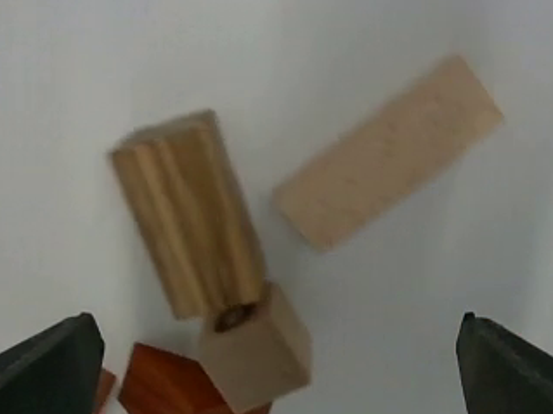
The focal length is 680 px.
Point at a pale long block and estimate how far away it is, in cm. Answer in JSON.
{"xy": [387, 149], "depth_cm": 21.9}
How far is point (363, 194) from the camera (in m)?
0.223
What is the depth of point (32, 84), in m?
0.223
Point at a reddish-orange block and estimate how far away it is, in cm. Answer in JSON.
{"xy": [193, 411], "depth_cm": 23.8}
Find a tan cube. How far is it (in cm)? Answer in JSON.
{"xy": [257, 347], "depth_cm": 22.6}
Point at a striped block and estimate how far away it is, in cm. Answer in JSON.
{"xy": [181, 189], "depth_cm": 20.6}
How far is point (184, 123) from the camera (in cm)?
21.1
